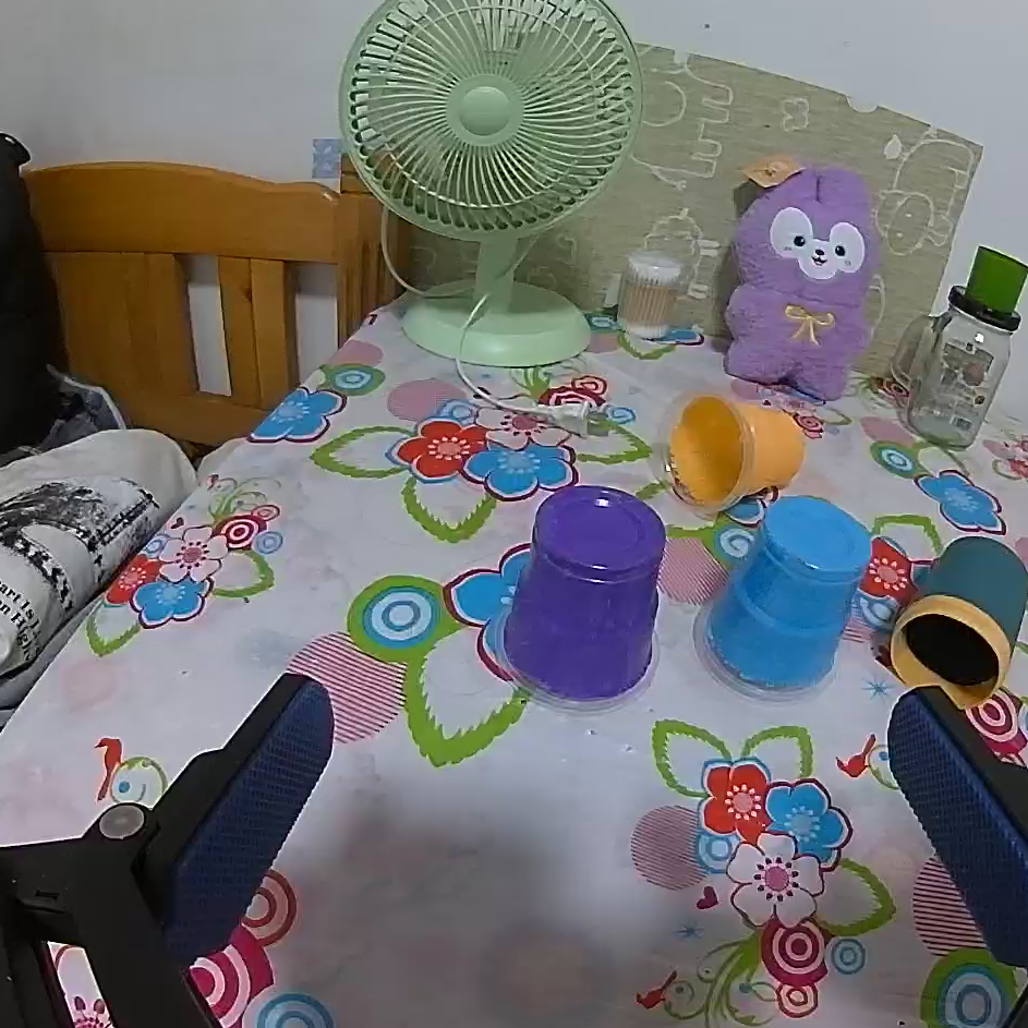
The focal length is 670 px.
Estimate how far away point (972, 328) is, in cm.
52.1
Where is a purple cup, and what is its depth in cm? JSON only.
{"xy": [585, 595], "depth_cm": 25.6}
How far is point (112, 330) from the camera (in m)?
0.701
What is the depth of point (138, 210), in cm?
60.6
